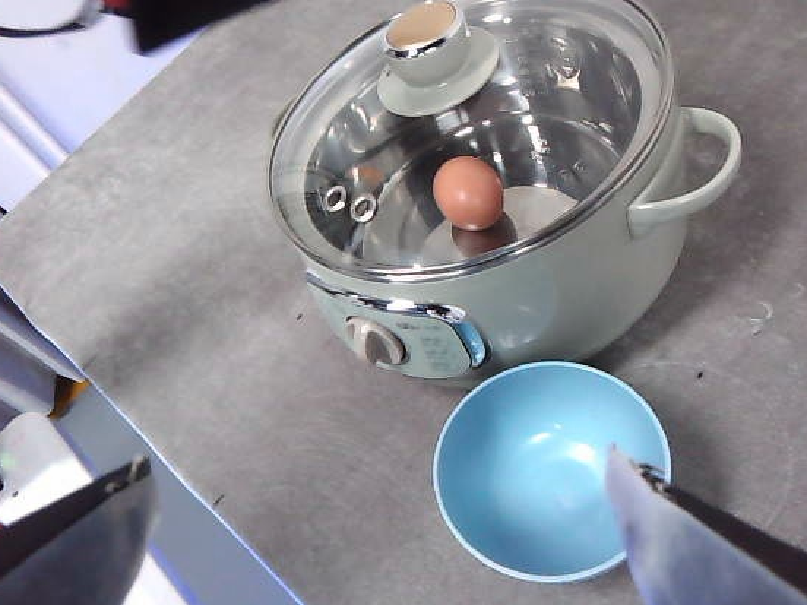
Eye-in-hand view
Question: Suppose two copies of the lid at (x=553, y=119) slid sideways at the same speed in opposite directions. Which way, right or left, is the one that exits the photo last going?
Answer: left

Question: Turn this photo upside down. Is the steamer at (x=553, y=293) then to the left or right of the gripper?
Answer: left

